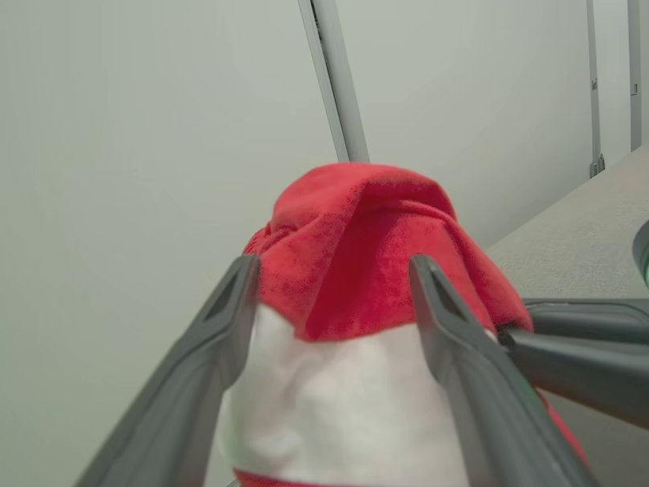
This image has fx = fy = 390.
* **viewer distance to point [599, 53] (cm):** 120.1
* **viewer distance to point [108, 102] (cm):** 53.5
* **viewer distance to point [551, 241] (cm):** 61.4
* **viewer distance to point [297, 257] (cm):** 10.9
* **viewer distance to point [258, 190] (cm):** 68.0
